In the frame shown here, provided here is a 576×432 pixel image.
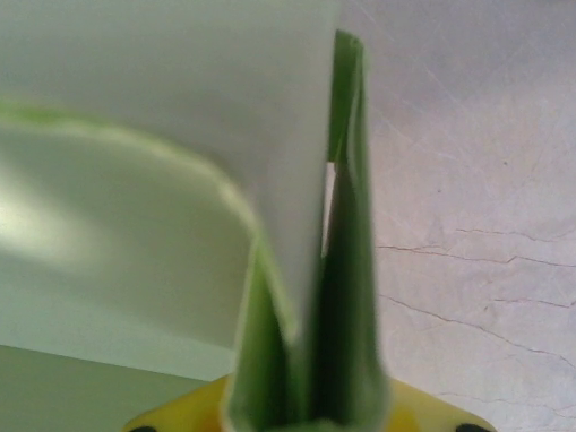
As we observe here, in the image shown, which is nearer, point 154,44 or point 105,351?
point 154,44

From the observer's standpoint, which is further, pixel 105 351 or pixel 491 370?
pixel 491 370

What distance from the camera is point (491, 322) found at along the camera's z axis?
0.532 ft

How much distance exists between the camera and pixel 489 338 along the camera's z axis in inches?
6.48

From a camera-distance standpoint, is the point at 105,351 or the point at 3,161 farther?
the point at 105,351

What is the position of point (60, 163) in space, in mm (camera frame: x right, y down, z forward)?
(-59, -14, 115)

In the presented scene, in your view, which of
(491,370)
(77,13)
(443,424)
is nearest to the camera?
(443,424)

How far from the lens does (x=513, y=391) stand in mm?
175

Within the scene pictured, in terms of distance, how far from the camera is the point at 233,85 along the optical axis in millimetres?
110

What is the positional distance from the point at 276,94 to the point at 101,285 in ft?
0.249

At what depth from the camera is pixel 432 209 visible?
14.3 centimetres

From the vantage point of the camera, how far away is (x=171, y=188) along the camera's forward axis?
0.384 ft

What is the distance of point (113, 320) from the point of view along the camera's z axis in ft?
0.455

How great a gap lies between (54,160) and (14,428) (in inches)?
3.59

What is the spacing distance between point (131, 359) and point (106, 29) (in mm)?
101

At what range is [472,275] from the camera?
15.4 centimetres

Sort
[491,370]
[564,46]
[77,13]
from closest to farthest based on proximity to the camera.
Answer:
[77,13], [564,46], [491,370]

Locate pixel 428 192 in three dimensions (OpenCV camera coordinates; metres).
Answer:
(0.045, -0.007, 0.141)

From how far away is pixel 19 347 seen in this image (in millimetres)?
144

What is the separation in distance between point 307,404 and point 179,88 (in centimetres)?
7.7

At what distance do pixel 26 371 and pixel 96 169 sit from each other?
0.253 ft

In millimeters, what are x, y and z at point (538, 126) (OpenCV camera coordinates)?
(79, -28, 137)

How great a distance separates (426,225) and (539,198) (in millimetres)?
40
